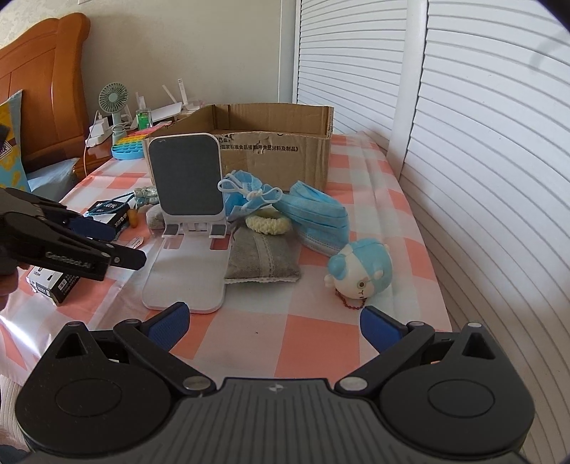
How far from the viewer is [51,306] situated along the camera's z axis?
0.19 metres

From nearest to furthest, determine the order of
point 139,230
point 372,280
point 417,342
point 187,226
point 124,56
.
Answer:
point 417,342 < point 372,280 < point 187,226 < point 139,230 < point 124,56

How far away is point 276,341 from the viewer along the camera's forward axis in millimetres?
181

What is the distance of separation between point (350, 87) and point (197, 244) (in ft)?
1.96

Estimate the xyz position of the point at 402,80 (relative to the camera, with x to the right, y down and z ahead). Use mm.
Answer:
(218, -284, 359)

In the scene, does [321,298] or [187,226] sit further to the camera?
[187,226]

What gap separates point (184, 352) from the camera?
17.1 centimetres

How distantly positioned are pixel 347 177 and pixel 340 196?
6.0 centimetres

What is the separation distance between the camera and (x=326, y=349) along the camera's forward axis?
6.91 inches

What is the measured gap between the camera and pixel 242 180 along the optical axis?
22.8 cm

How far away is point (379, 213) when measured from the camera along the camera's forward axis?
1.002ft

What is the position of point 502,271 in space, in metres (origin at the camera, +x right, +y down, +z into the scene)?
(0.289, 0.034, 0.247)

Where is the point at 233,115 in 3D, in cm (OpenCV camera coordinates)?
(-9.0, -27.3, 51.0)

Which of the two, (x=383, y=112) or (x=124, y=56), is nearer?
(x=383, y=112)

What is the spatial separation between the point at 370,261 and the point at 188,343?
145mm

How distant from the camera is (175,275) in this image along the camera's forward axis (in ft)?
0.74

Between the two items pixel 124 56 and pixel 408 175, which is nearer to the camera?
pixel 408 175

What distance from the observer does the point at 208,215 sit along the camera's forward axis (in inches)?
9.72

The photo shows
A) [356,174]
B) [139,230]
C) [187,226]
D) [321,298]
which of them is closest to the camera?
[321,298]

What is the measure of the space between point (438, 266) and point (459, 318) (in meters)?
0.09

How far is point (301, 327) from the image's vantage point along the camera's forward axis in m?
0.19

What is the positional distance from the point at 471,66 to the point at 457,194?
18.9cm

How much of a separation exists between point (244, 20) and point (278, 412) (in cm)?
119.3
